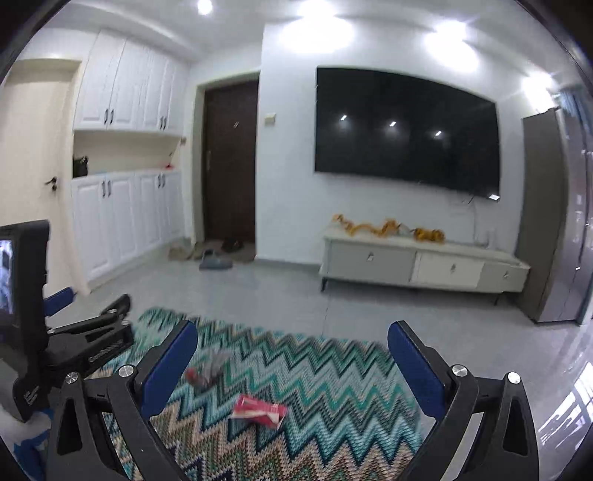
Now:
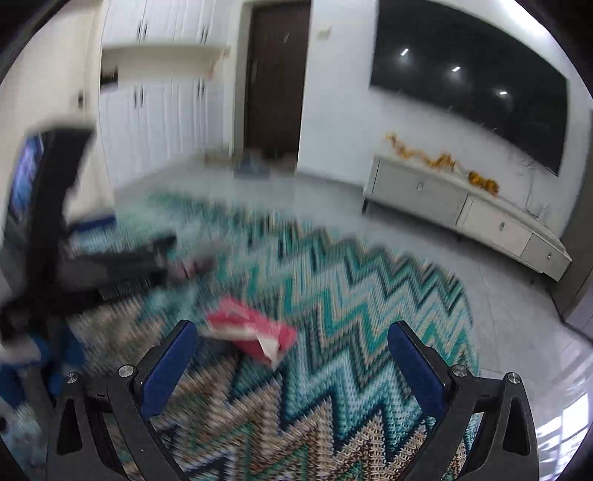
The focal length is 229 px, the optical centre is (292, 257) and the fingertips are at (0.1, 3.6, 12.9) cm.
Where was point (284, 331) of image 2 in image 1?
[280, 407]
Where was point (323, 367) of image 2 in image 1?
[306, 423]
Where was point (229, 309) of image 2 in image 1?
[242, 401]
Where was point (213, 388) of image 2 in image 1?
[246, 446]
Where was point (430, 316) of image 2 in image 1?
[372, 381]
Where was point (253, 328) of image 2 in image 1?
[263, 409]
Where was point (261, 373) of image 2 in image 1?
[272, 433]
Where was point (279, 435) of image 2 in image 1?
[290, 462]
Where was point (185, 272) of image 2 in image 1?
[207, 382]
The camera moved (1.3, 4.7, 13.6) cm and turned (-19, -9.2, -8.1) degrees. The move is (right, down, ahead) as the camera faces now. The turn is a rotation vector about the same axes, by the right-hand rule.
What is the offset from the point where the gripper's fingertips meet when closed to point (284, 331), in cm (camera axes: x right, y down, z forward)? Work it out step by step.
Match in image 1: (280, 407)
Lens distortion: too large to triangulate
Depth ≈ 15.4 cm
Right of the camera = (x - centre x) · depth / focal length = (284 - 292) · 15.4 / 229 = -0.5 cm
Down from the camera = (y - centre y) · depth / focal length = (331 - 257) · 15.4 / 229 = 5.0 cm
Offset = (right, down, depth) - fingertips = (-0.5, 5.0, 15.4) - (0.1, 3.6, 12.9) = (-0.6, 1.4, 2.5) cm
Would the fingertips close on that exact spot? no
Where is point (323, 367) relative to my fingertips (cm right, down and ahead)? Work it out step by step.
Match in image 1: (306, 423)
Lens distortion: too large to triangulate
Depth ≈ 16.3 cm
Right of the camera ≈ 2.4 cm
Down from the camera ≈ 8.6 cm
Offset = (right, down, depth) - fingertips = (2.4, 8.6, 16.3) - (0.1, 3.6, 12.9) = (2.3, 5.0, 3.4) cm
Would the fingertips close on that exact spot? no
